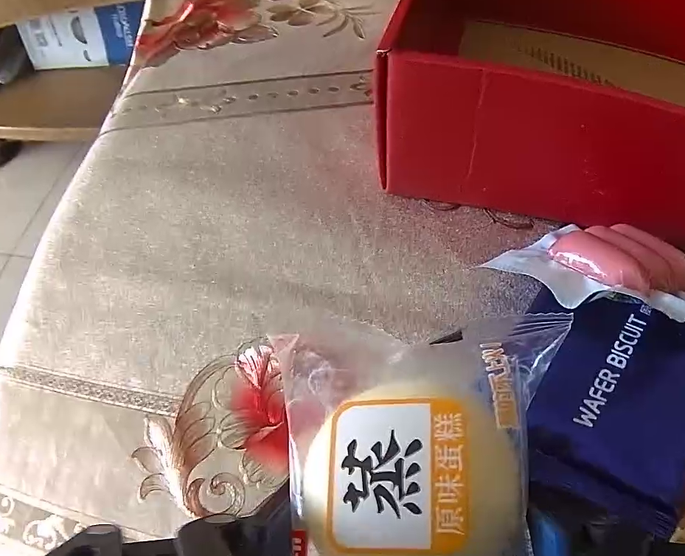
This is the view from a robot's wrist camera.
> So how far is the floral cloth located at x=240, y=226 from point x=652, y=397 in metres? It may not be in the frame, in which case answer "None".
About 0.164 m.
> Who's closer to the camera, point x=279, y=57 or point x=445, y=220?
Point x=445, y=220.
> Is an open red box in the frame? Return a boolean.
True
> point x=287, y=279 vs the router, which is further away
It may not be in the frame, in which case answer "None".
None
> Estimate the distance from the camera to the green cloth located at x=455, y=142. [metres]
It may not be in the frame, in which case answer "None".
None
